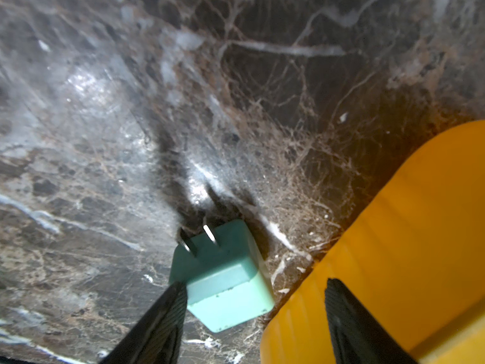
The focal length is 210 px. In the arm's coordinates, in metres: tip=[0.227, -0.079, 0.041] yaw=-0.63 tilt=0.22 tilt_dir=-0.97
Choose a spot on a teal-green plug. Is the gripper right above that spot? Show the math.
Teal-green plug: pixel (220, 267)
Spot straight below the gripper: (251, 279)
Offset right in the picture ~ -0.013 m
Offset up in the picture ~ 0.008 m
Picture right, in the arm's axes = (cos(yaw), sin(yaw)) = (cos(-0.63), sin(-0.63)) = (0.808, -0.589)
Picture up, in the arm's axes = (-sin(yaw), cos(yaw)) = (0.589, 0.808)
Move = offset right * picture right + offset up * picture up = -0.013 * (0.808, -0.589) + 0.008 * (0.589, 0.808) = (-0.006, 0.014) m
Target = tip + move = (0.227, -0.079) + (-0.006, 0.014) = (0.221, -0.065) m
Distance to move = sqrt((-0.006)**2 + 0.014**2) = 0.015 m
Lined up (within 0.02 m)? 0.015 < 0.02, so yes
